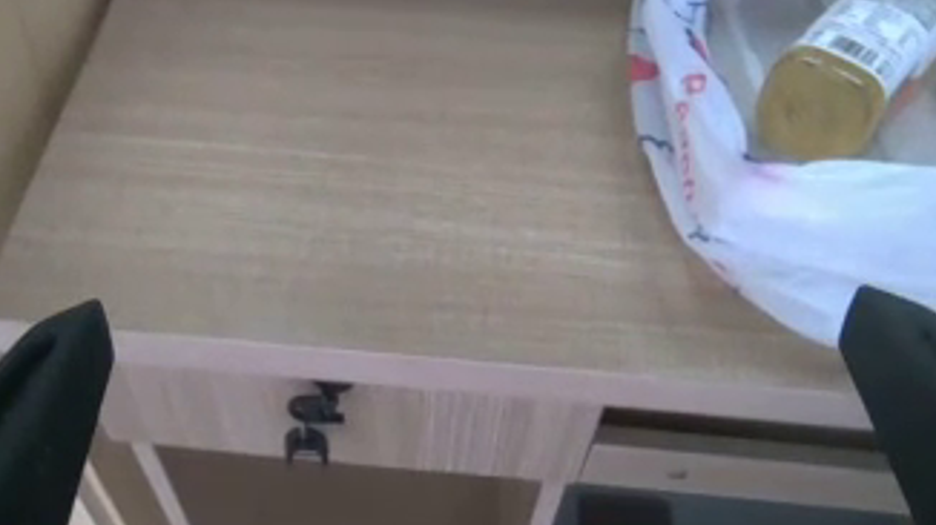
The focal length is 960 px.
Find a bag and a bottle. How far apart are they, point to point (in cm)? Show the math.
Bag: pixel (891, 219), depth ≈ 40.9 cm
Bottle: pixel (874, 44), depth ≈ 50.3 cm
Difference across the image ≈ 11.6 cm
Depth difference = 50.3 - 40.9 = 9.4 cm
Distance = sqrt(difference across the image^2 + depth difference^2) = sqrt(11.6^2 + 9.4^2) = 14.9 cm
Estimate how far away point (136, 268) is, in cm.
48.9
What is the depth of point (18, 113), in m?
0.545
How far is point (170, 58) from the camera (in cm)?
58.0
